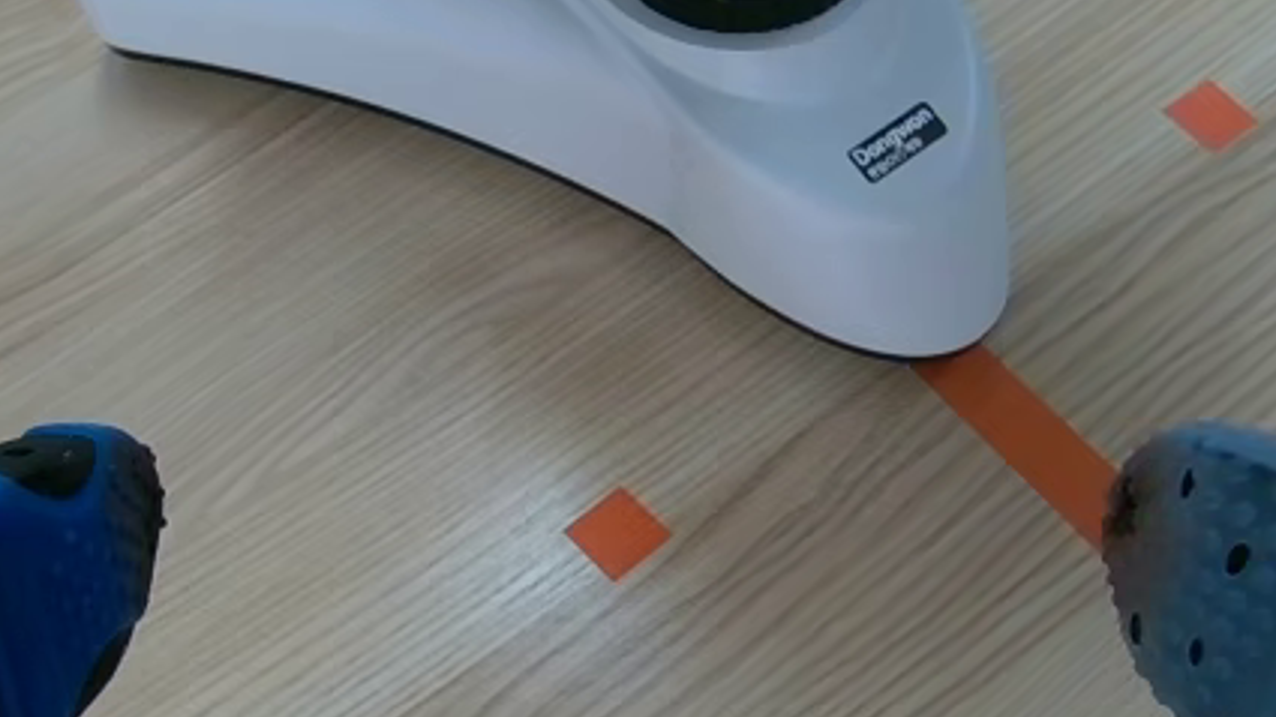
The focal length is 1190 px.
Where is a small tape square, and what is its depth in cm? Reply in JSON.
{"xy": [613, 532], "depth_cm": 30.1}
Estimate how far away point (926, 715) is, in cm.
27.5
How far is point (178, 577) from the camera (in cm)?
30.7
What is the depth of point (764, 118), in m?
0.274
